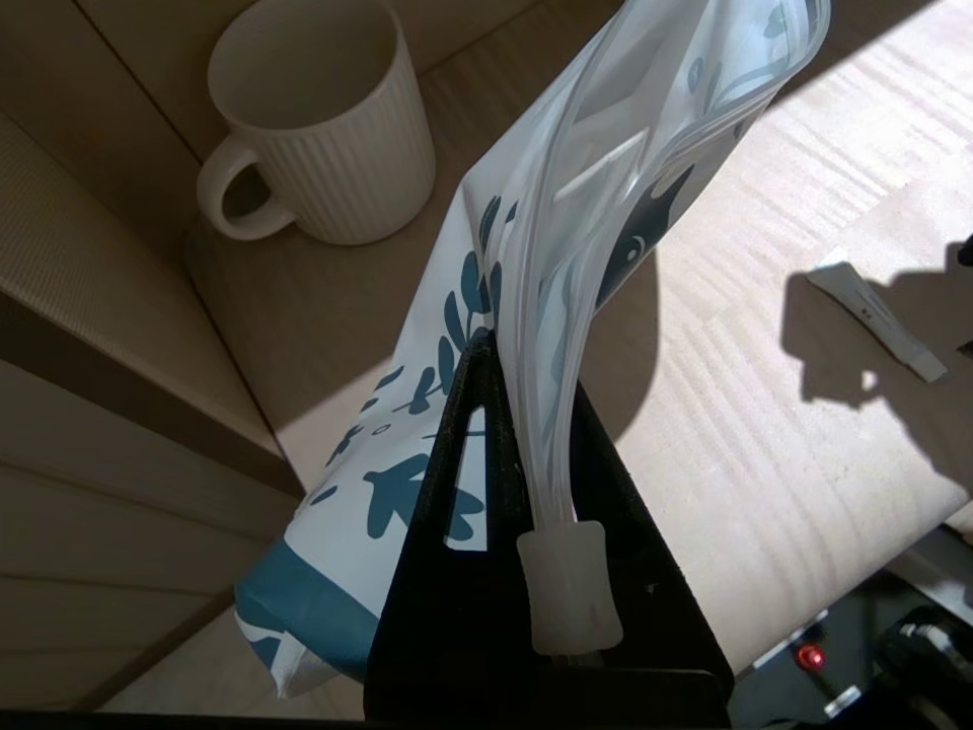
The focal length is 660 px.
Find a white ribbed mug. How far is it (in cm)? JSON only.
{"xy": [314, 92], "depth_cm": 32.9}
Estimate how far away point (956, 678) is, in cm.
74.3
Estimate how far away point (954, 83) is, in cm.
34.6
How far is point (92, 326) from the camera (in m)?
0.20
